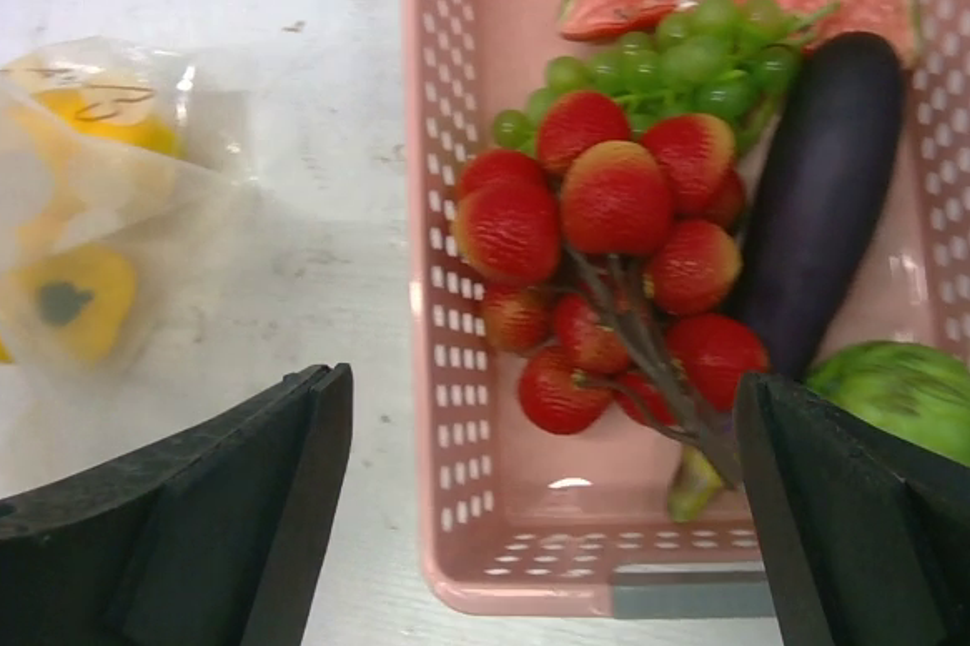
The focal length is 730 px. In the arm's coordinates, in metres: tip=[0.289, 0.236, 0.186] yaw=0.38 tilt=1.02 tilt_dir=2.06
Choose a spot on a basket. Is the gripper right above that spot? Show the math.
Basket: pixel (553, 541)
Going straight down, the gripper lands at: (610, 387)
Offset right in the image ≈ -0.025 m
Offset up in the image ≈ -0.061 m
Image right, in the arm's axes = (cos(yaw), sin(yaw)) = (cos(0.38), sin(0.38)) = (0.929, 0.371)
Image up, in the arm's axes = (-sin(yaw), cos(yaw)) = (-0.371, 0.929)
Move = offset right · image right + offset up · image up = -0.025 · (0.929, 0.371) + (-0.061) · (-0.371, 0.929) = (-0.001, -0.066) m
Target = tip + move = (0.289, 0.236) + (-0.001, -0.066) = (0.288, 0.170) m
Distance to move = √((-0.001)² + (-0.066)²) = 0.066 m
Lined up (within 0.02 m)? 0.066 ≥ 0.02, so no
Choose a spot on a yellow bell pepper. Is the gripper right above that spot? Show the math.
Yellow bell pepper: pixel (77, 285)
Going straight down, the gripper lands at: (610, 387)
Offset right in the image ≈ -0.244 m
Offset up in the image ≈ 0.047 m
Image right, in the arm's axes = (cos(yaw), sin(yaw)) = (cos(0.38), sin(0.38)) = (0.929, 0.371)
Image up, in the arm's axes = (-sin(yaw), cos(yaw)) = (-0.371, 0.929)
Move = offset right · image right + offset up · image up = -0.244 · (0.929, 0.371) + 0.047 · (-0.371, 0.929) = (-0.244, -0.047) m
Target = tip + move = (0.289, 0.236) + (-0.244, -0.047) = (0.045, 0.189) m
Distance to move = √((-0.244)² + (-0.047)²) = 0.248 m
Lined up (within 0.02 m)? 0.248 ≥ 0.02, so no
